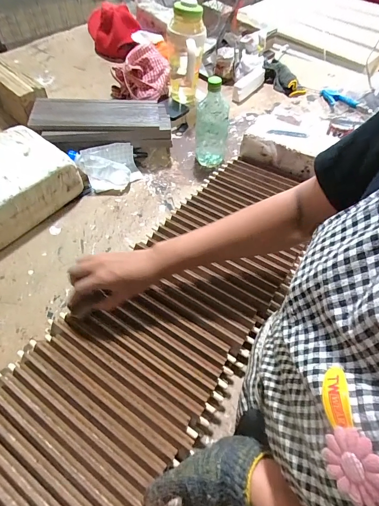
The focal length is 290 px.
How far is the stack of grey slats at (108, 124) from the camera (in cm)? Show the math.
Opposite edges: (28, 124), (171, 127)
True size ≈ 36.4 cm
Size in pixels = √((171 − 28)² + (127 − 124)²) = 143 px
Depth = focal length × true size ÷ size in pixels = 290 × 36.4 ÷ 143 = 73.8 cm
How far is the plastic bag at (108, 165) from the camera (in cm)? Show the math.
Opposite edges: (78, 167), (137, 167)
True size ≈ 14.6 cm
Size in pixels = 137 − 78 = 59 px
Depth = focal length × true size ÷ size in pixels = 290 × 14.6 ÷ 59 = 71.8 cm
